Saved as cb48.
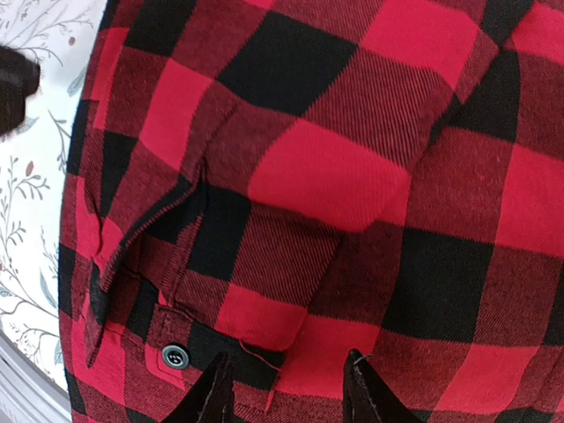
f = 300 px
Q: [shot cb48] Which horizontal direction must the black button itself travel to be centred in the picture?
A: right
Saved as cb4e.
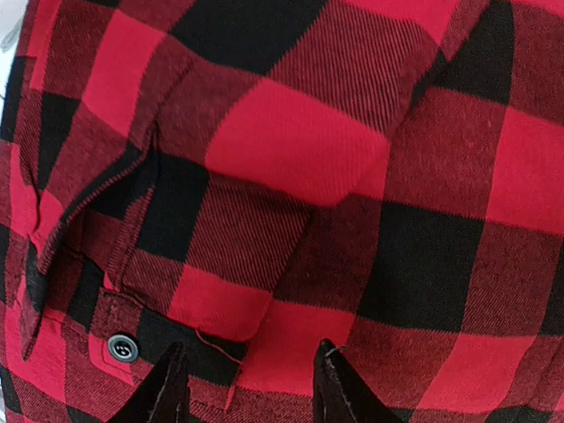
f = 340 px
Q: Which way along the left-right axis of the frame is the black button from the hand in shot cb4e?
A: left
